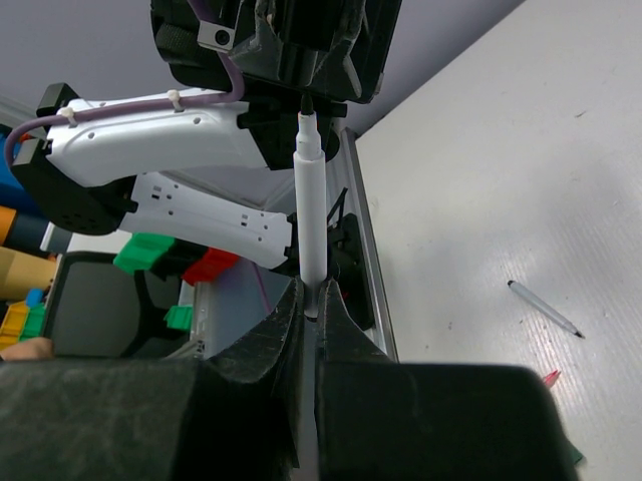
Please determine whether point x=548, y=227 is closer to the camera than point x=466, y=56. Return JSON.
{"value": true}
Let me know whether point x=103, y=331 is farther from the camera than 3000 millimetres. Return JSON.
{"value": false}
Depth check: is point x=552, y=351 in front of point x=322, y=79 from the camera's point of view? Return JSON.
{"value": false}
How far are point x=552, y=351 and point x=322, y=79 from each other (millimeters)? Return JSON.
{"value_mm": 366}
